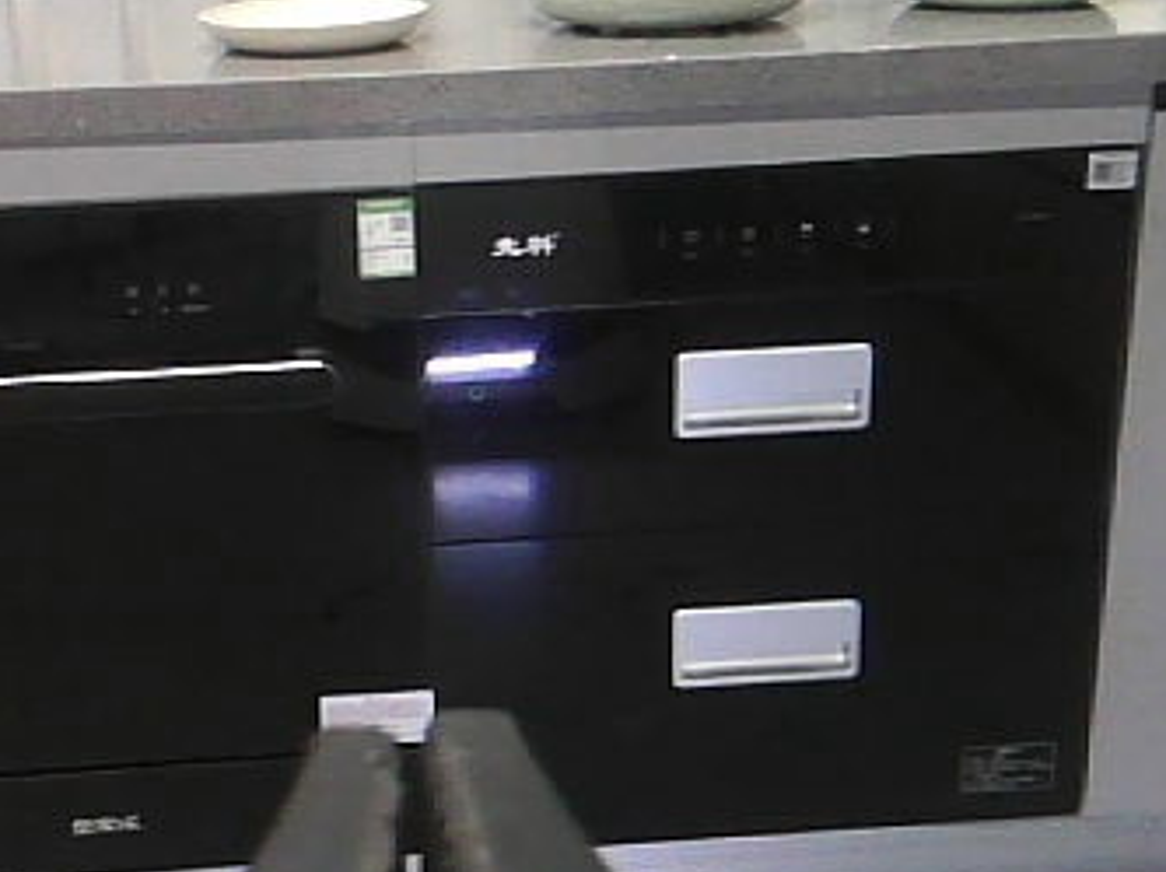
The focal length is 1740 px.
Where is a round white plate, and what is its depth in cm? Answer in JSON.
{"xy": [292, 19], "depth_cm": 153.7}
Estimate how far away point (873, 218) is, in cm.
140.1
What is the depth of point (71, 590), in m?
1.46
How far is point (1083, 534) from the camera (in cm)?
151.1
